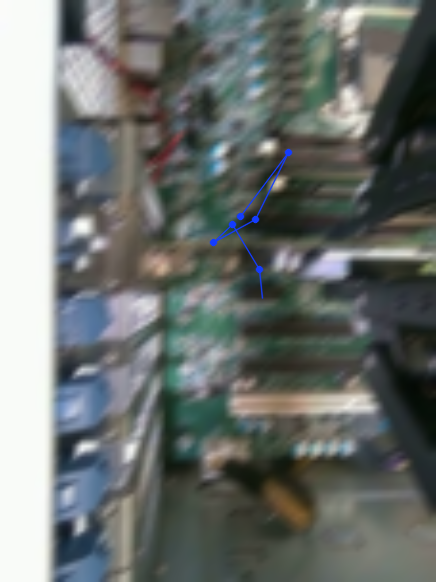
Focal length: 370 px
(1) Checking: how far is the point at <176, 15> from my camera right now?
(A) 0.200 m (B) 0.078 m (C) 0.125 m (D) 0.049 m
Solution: A
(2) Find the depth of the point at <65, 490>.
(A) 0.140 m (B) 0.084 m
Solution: B
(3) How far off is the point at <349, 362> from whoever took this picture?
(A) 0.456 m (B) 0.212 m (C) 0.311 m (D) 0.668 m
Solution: B
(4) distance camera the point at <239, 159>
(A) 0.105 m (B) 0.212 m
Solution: B
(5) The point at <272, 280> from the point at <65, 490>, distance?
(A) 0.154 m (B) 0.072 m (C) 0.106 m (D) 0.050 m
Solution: A
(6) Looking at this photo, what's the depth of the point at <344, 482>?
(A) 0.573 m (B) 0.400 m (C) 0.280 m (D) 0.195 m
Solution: D
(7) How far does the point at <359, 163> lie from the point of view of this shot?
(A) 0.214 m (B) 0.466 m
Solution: A
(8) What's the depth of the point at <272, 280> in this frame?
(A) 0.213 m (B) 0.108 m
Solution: A
